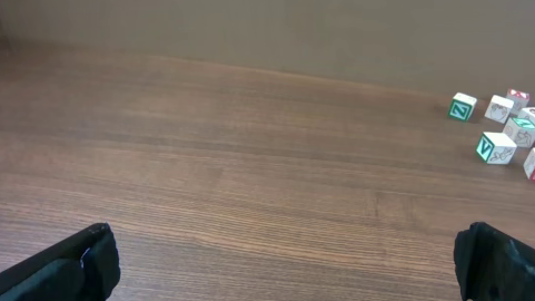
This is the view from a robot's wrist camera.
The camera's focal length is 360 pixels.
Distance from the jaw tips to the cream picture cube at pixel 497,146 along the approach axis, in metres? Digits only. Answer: 0.305
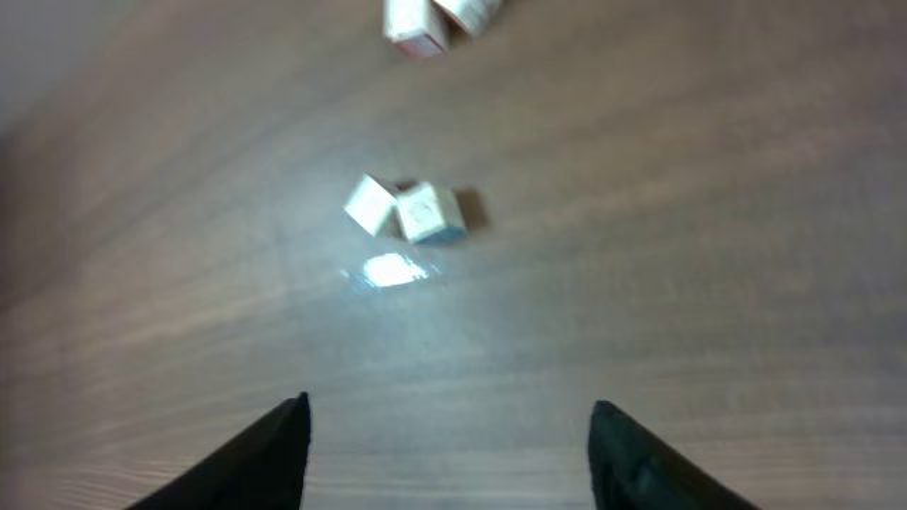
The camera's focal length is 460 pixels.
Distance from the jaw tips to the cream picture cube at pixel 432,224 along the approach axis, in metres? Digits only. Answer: 0.196
